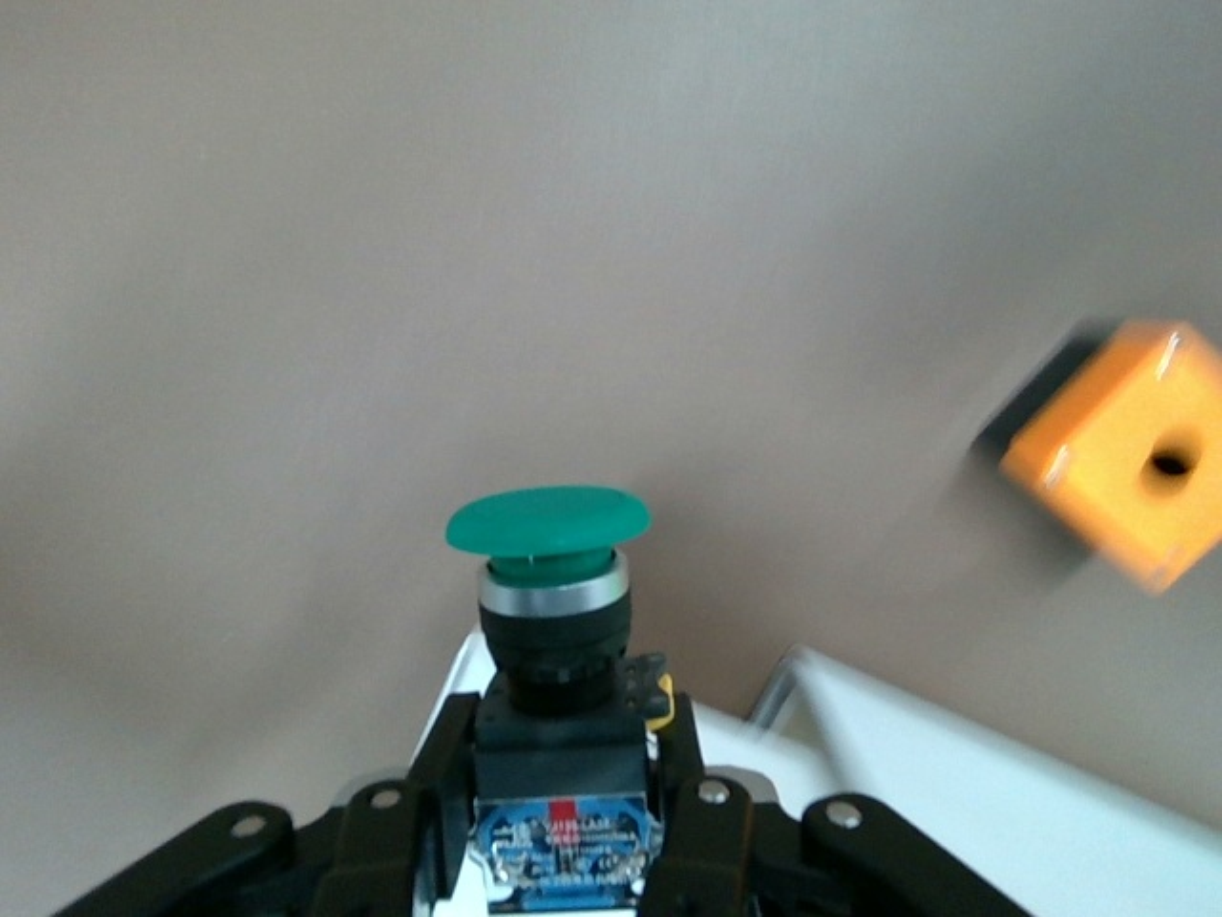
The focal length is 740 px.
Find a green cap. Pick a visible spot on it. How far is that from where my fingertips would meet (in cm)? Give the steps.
Where the fingertips would meet: at (567, 730), depth ≈ 16.4 cm
Green cap: at (548, 522), depth ≈ 13.2 cm
Forward = object depth − fingertip depth = 13.2 − 16.4 = -3.2 cm
Right of the fingertips ≈ -0.1 cm
Down from the fingertips ≈ -4.9 cm
Distance = √(forward² + right² + down²) = √((-3.2)² + (-0.1)² + (-4.9)²) = 5.9 cm
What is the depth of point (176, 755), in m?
0.409
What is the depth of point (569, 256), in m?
0.339
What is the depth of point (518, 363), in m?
0.352
